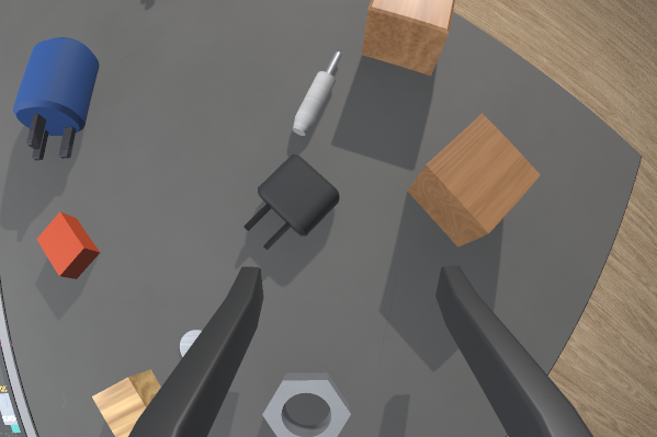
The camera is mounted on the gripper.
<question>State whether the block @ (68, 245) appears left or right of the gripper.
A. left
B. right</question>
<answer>A</answer>
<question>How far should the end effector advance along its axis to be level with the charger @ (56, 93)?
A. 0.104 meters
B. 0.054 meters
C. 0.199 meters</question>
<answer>B</answer>
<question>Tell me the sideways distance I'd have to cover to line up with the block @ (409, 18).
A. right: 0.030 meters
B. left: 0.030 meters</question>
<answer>A</answer>
